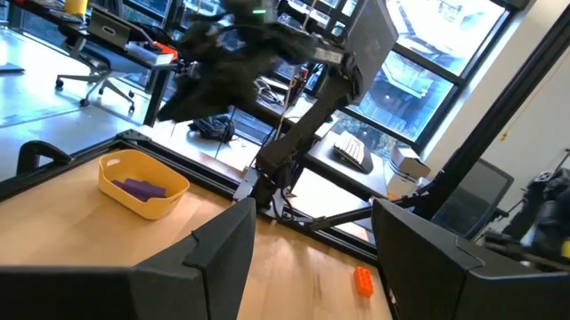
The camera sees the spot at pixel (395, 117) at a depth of 342 centimeters.
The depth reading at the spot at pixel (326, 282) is 61 centimeters.
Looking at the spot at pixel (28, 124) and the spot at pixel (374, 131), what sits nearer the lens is the spot at pixel (28, 124).
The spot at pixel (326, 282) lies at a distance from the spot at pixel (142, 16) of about 360 centimeters.
